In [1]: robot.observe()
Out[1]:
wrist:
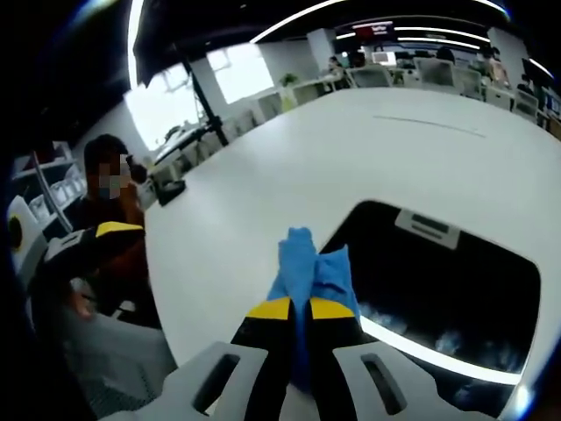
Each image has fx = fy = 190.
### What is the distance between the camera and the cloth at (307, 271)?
Approx. 0.4 feet.

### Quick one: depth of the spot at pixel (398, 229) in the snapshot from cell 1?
Approx. 0.5 feet.

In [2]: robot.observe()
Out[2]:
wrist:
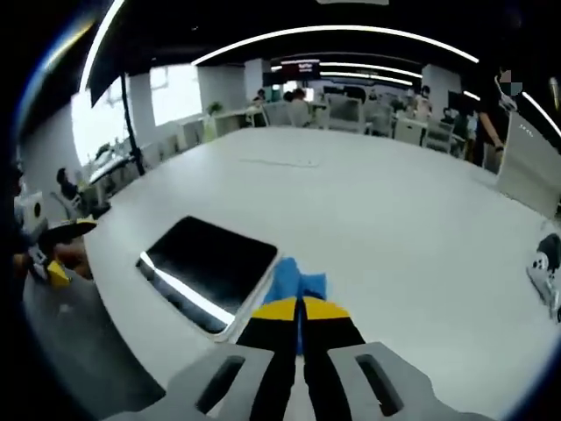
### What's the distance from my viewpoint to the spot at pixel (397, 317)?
Approx. 0.6 feet.

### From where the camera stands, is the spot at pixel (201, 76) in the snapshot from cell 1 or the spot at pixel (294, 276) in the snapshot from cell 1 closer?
The spot at pixel (294, 276) in the snapshot from cell 1.

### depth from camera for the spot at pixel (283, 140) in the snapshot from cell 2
Approx. 2.7 feet.

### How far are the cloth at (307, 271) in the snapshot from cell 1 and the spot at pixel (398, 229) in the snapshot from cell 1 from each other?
Approx. 0.3 feet.

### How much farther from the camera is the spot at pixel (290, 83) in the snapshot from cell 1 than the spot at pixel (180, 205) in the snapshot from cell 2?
9.7 feet.

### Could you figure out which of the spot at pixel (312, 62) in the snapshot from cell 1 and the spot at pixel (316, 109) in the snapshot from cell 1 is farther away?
The spot at pixel (312, 62) in the snapshot from cell 1.

